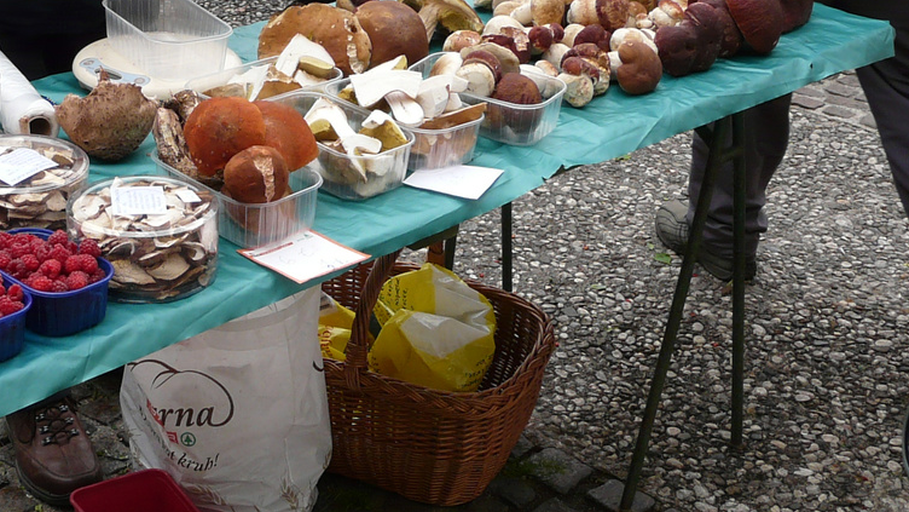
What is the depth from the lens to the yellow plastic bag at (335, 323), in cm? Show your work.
Edges: (336, 301), (327, 359)
Physical size parallel to the image plane ~ 13.8 cm
Size in pixels = sqrt((336 - 327)**2 + (359 - 301)**2) = 59 px
Focal length ~ 1340 px
Depth = focal length * physical size / size in pixels = 1340 * 13.8 / 59 = 313.4 cm
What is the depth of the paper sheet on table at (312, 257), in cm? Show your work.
Edges: (240, 249), (368, 256)
Physical size parallel to the image plane ~ 20.0 cm
Size in pixels = sqrt((368 - 240)**2 + (256 - 249)**2) = 128 px
Depth = focal length * physical size / size in pixels = 1340 * 20.0 / 128 = 209.4 cm
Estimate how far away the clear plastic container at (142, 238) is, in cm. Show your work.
Edges: (68, 230), (217, 230)
Physical size parallel to the image plane ~ 21.7 cm
Size in pixels = 217 - 68 = 149 px
Depth = focal length * physical size / size in pixels = 1340 * 21.7 / 149 = 195.2 cm
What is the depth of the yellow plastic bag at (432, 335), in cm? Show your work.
Edges: (432, 263), (432, 388)
Physical size parallel to the image plane ~ 27.5 cm
Size in pixels = 388 - 263 = 125 px
Depth = focal length * physical size / size in pixels = 1340 * 27.5 / 125 = 294.8 cm
